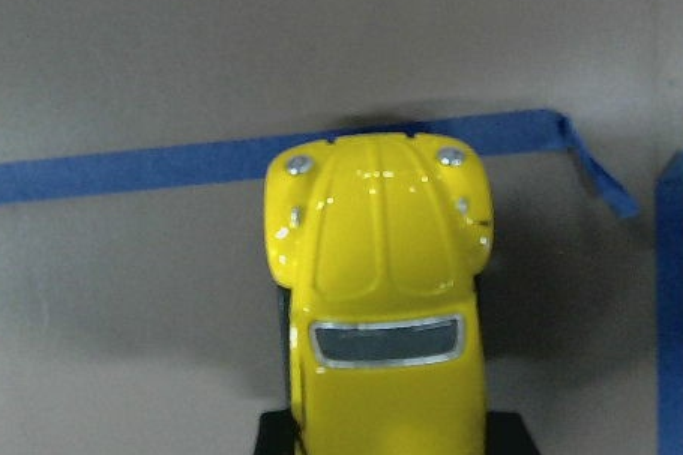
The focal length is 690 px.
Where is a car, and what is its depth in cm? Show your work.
Position in the image: (386, 344)
Endpoints: (285, 343), (481, 343)
Apparent span = 481 - 285 = 196 px
Physical span ~ 3.8 cm
Distance from the camera = focal length * physical span / apparent span = 690 * 3.8 / 196 = 13.4 cm
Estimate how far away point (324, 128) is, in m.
0.17
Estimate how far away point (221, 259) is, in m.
0.18
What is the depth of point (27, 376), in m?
0.18
